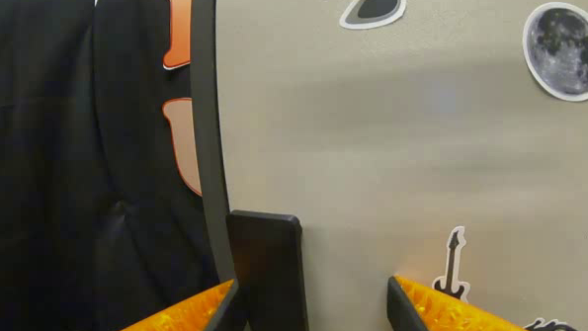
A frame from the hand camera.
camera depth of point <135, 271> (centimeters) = 91.9
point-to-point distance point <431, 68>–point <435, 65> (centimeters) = 0.2
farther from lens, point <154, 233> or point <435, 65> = point <154, 233>
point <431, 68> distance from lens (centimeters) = 10.4
